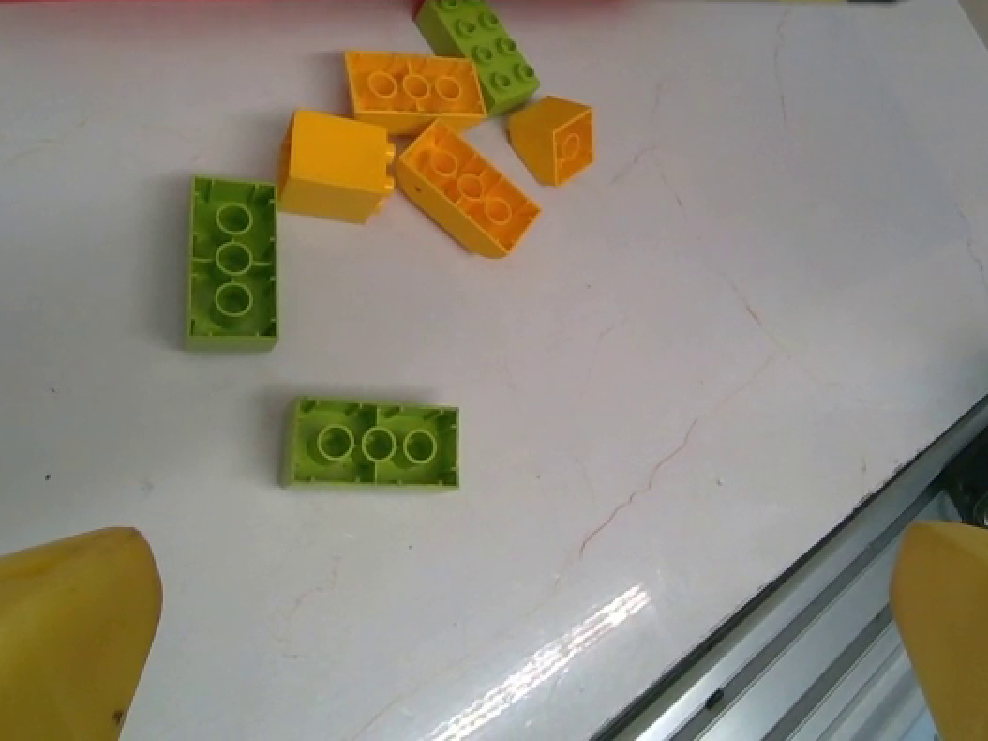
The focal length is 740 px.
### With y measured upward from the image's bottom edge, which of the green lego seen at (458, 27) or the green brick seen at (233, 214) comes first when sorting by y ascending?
the green brick

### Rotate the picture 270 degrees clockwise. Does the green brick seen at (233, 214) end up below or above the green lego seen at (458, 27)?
below

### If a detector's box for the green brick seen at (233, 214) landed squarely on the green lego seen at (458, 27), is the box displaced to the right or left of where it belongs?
right

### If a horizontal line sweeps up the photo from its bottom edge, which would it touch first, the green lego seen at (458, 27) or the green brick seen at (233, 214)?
the green brick

